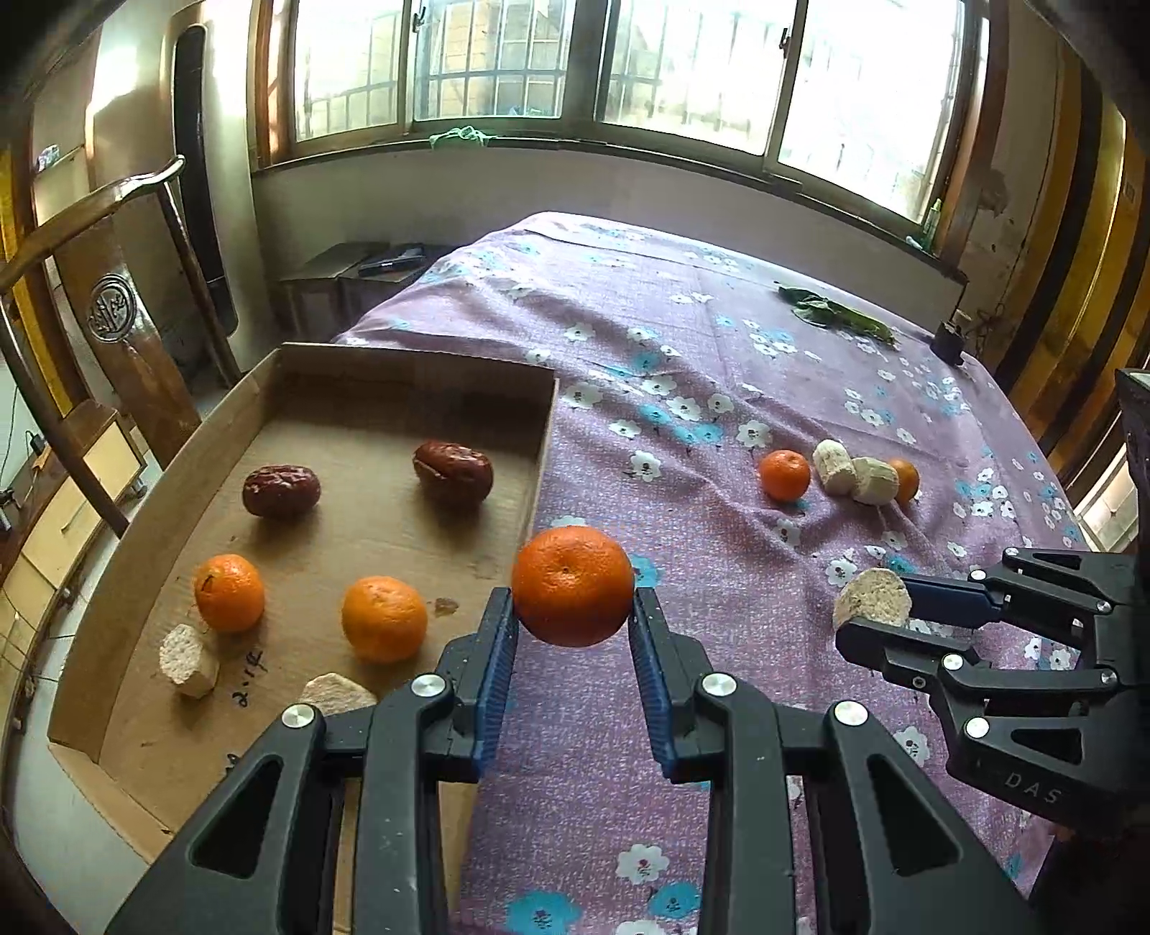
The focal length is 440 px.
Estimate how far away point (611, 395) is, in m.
0.308
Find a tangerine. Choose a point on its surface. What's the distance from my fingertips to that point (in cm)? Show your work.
Where the fingertips would meet: at (573, 600), depth ~ 13.1 cm
Tangerine: at (572, 575), depth ~ 11.0 cm
Ahead = object depth - fingertip depth = 11.0 - 13.1 = -2.1 cm
Right of the fingertips ~ 0.0 cm
Down from the fingertips ~ -1.2 cm
Distance = sqrt(ahead**2 + right**2 + down**2) = sqrt((-2.1)**2 + 0.0**2 + (-1.2)**2) = 2.4 cm
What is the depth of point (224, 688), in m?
0.134
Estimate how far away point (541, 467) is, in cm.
20.4
